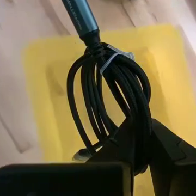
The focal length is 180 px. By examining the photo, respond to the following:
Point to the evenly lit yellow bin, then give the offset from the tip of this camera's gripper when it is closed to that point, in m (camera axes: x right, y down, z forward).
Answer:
[56, 76], offset (-0.085, -0.049, 0.159)

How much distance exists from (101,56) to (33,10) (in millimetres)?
215

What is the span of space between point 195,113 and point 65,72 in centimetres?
21.8

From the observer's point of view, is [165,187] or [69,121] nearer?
[165,187]

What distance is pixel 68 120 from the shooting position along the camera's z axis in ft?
0.861

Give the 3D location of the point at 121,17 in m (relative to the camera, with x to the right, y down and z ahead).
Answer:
(0.037, -0.127, 0.277)

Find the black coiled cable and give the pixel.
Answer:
(139, 98)

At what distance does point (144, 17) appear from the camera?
28.0 centimetres

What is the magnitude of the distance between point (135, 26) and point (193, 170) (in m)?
0.273

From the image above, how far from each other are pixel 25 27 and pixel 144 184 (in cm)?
28.4

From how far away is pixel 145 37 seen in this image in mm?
252

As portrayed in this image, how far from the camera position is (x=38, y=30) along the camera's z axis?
26.6cm

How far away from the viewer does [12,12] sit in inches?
10.42

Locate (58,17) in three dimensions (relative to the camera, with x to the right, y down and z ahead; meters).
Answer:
(-0.057, -0.116, 0.269)

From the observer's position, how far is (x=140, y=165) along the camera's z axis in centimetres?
8.7

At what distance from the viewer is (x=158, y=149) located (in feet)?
0.239

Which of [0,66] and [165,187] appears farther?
[0,66]

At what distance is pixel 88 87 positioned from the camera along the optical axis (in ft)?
0.368

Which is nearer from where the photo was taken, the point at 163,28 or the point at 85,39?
the point at 85,39
